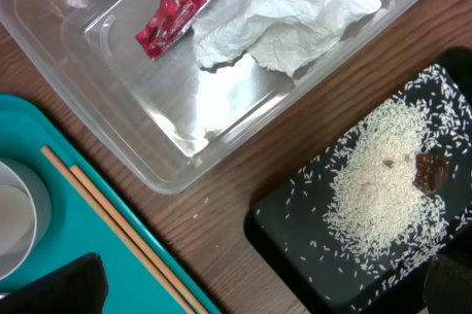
> Fingertips to the teal tray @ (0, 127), what's the distance?
A: 139.9 centimeters B: 34.4 centimeters C: 69.4 centimeters
B
> Fingertips to the brown food scrap @ (430, 179), what's the distance?
A: 7.3 centimeters B: 30.0 centimeters C: 14.8 centimeters
B
